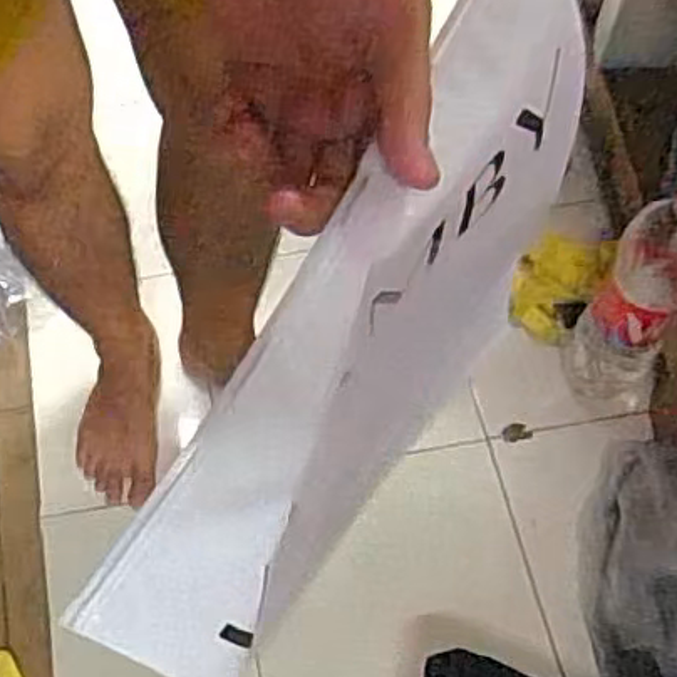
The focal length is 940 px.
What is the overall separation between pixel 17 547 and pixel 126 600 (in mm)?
735

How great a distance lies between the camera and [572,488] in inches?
40.08

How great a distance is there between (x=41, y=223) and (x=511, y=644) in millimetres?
612

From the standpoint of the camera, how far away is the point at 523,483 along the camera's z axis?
103.9 centimetres

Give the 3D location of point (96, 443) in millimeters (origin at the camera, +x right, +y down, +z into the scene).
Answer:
(-273, 118, 1029)

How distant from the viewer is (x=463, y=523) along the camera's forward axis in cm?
103.0

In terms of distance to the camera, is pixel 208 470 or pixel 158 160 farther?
pixel 158 160

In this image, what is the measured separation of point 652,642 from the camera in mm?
890

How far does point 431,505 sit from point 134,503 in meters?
0.33

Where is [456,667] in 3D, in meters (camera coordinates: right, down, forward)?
(0.096, 0.270, 0.763)

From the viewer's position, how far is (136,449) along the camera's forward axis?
3.358 ft

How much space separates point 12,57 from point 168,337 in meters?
0.47

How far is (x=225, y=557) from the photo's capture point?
1.029 feet

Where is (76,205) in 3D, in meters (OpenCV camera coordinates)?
(-0.235, -0.119, 0.830)

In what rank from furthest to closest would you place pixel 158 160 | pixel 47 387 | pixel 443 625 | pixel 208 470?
pixel 47 387
pixel 443 625
pixel 158 160
pixel 208 470

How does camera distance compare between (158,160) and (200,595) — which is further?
(158,160)

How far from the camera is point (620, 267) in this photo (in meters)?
0.99

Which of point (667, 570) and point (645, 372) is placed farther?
point (645, 372)

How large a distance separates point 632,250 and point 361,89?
2.395ft

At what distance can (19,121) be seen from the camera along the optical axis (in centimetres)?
67.0

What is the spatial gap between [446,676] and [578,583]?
0.814 ft

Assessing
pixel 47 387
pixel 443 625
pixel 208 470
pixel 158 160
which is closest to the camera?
pixel 208 470

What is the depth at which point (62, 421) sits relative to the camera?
3.436 ft
